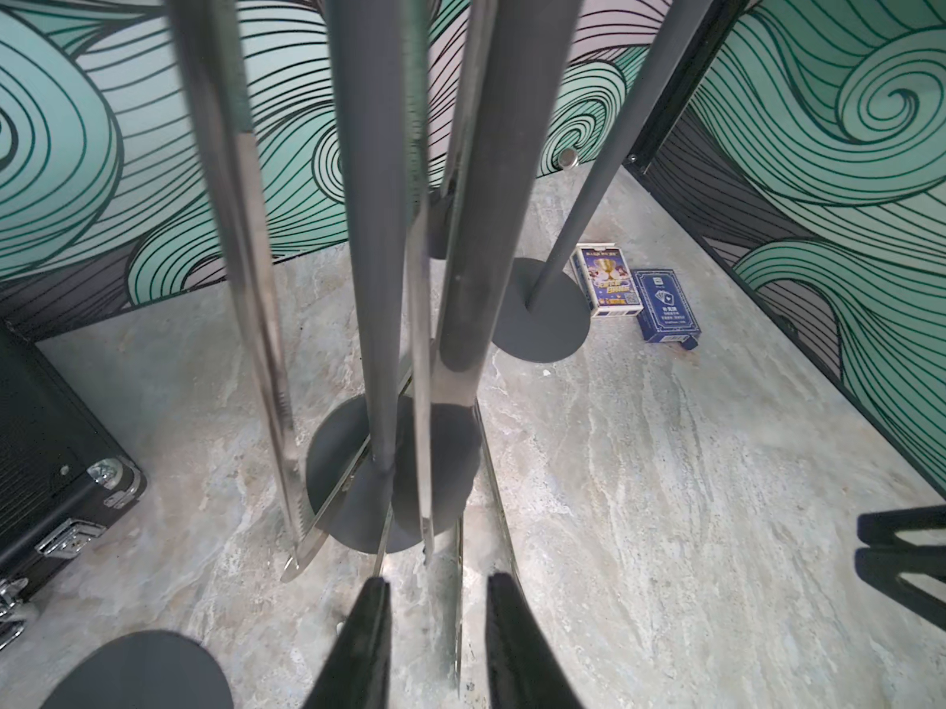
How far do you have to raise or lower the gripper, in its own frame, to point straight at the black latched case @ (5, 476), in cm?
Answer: down 11.1
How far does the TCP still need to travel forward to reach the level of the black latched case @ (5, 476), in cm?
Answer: 15.9
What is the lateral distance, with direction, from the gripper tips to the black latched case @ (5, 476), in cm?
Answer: left 31.3
